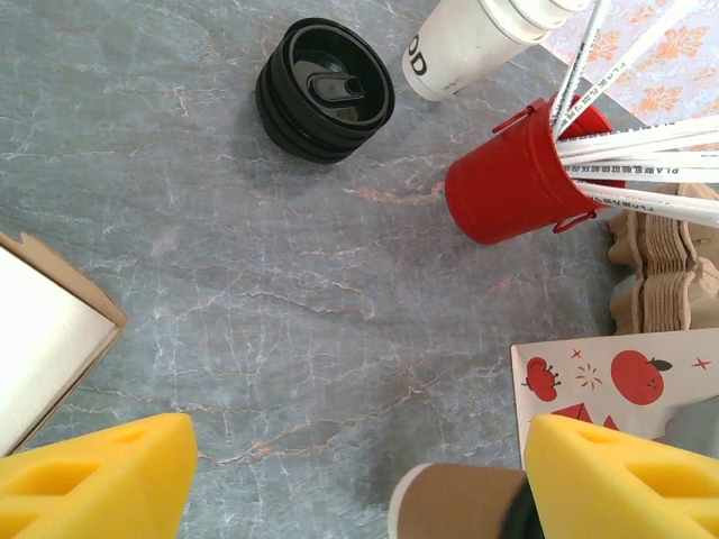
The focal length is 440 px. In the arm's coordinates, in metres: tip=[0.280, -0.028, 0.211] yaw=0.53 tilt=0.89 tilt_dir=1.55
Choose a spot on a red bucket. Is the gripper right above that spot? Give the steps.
Red bucket: at (510, 188)
Spot straight below the gripper: (177, 409)
Error right in the picture ~ 0.225 m
Error up in the picture ~ 0.167 m
Picture right, in the arm's axes = (cos(yaw), sin(yaw)) = (cos(0.53), sin(0.53)) = (0.863, 0.506)
Picture up, in the arm's axes = (-sin(yaw), cos(yaw)) = (-0.506, 0.863)
Move = error right * picture right + error up * picture up = 0.225 * (0.863, 0.506) + 0.167 * (-0.506, 0.863) = (0.110, 0.258) m
Goal = tip + move = (0.280, -0.028) + (0.110, 0.258) = (0.390, 0.230) m
Length of the move = sqrt(0.110**2 + 0.258**2) = 0.280 m
Lined up (within 0.02 m)? 0.280 >= 0.02, so no
